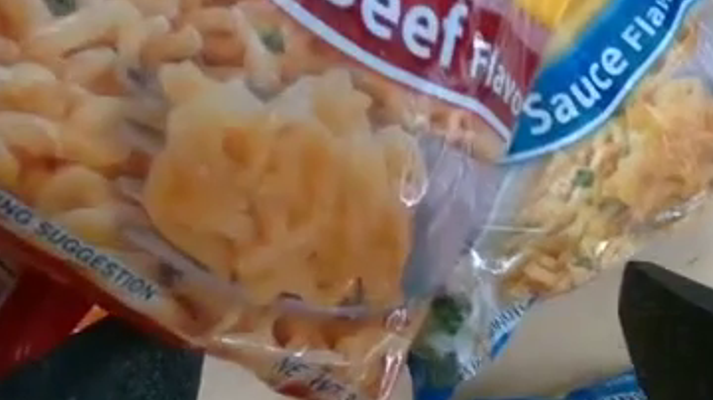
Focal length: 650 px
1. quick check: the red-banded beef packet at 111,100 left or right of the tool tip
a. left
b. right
a
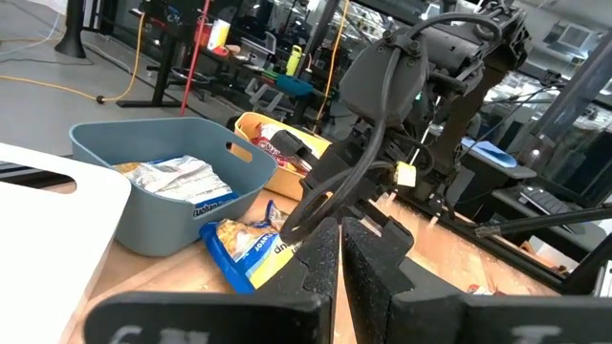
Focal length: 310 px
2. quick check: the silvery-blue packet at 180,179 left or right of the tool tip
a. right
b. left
b
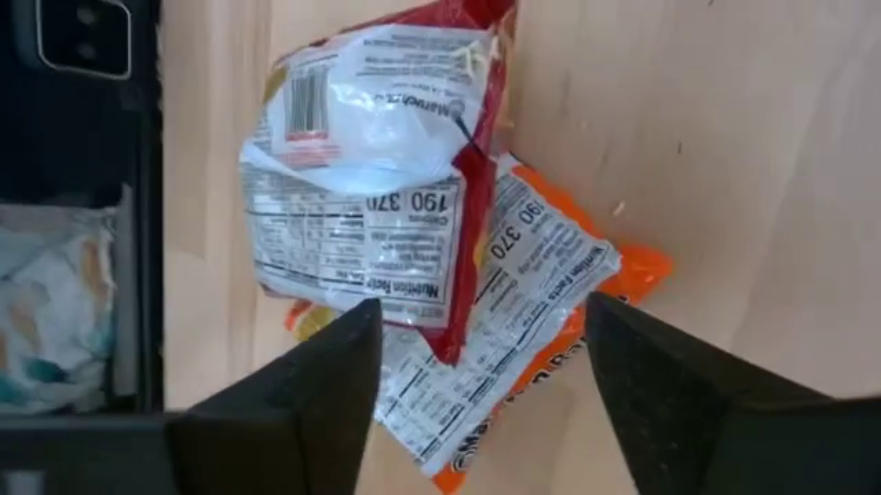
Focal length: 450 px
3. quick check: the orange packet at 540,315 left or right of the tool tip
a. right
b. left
a
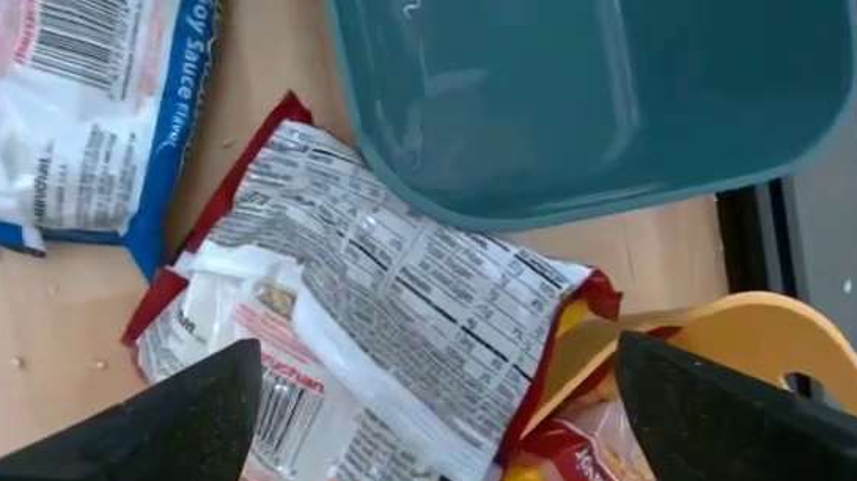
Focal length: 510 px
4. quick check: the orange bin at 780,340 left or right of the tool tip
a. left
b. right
b
